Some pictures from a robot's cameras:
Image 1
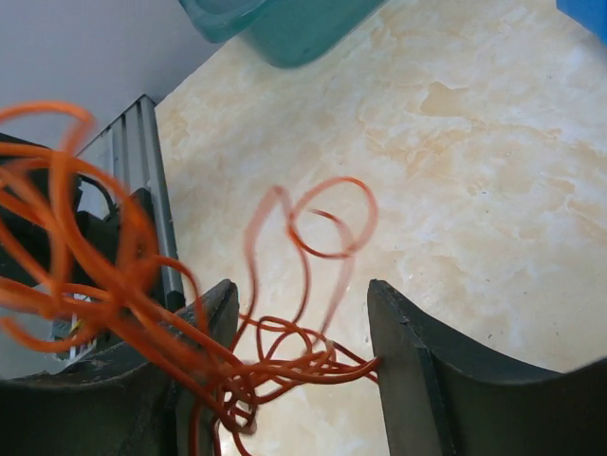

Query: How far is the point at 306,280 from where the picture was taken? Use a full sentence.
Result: Seen from the camera, the point at 306,280 lies at a depth of 270mm.
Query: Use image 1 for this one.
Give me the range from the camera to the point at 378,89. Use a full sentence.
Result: The point at 378,89 is at a depth of 321mm.
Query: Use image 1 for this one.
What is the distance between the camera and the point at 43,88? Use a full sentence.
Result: The distance from the camera to the point at 43,88 is 542mm.
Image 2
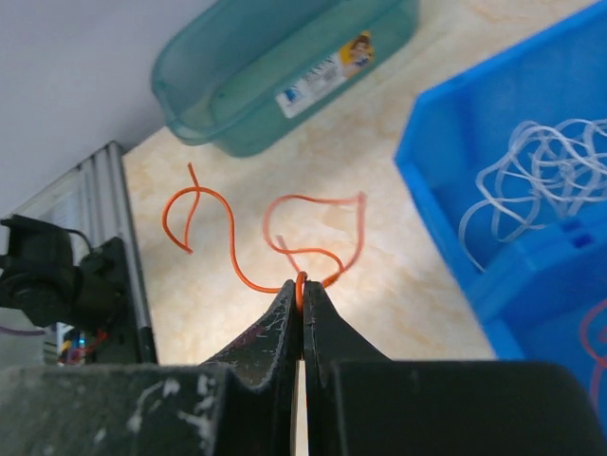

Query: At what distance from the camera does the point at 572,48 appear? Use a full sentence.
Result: The distance from the camera to the point at 572,48 is 302mm.
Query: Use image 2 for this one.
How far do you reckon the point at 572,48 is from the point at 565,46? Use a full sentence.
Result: From the point at 572,48 to the point at 565,46 it is 8mm.
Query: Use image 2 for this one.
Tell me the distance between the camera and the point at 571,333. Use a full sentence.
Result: From where the picture was taken, the point at 571,333 is about 292mm away.
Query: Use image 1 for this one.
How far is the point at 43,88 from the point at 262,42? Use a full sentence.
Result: As the crow flies, the point at 43,88 to the point at 262,42 is 353mm.
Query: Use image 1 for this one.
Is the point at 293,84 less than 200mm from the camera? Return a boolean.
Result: false
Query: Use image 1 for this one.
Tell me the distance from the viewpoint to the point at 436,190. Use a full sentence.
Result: Looking through the camera, the point at 436,190 is about 247mm away.
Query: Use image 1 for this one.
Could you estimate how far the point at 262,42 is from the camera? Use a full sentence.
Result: The point at 262,42 has a depth from the camera of 360mm.
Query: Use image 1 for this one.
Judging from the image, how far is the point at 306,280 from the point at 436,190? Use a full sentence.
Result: The point at 306,280 and the point at 436,190 are 100mm apart.
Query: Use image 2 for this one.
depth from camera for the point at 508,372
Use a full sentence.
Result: Looking through the camera, the point at 508,372 is about 32mm away.
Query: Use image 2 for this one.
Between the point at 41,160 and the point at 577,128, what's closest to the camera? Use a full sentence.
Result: When the point at 41,160 and the point at 577,128 are compared by distance to the camera, the closer is the point at 577,128.
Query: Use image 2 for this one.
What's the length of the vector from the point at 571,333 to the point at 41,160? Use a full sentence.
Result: The 3D distance between the point at 571,333 and the point at 41,160 comes to 749mm.
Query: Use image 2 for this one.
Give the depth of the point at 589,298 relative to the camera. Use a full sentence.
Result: From the lens, the point at 589,298 is about 286mm away.
